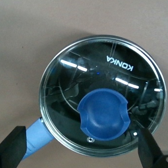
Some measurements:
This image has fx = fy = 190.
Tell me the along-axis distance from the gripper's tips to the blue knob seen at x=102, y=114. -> 4.9 cm
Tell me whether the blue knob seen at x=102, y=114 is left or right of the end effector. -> right
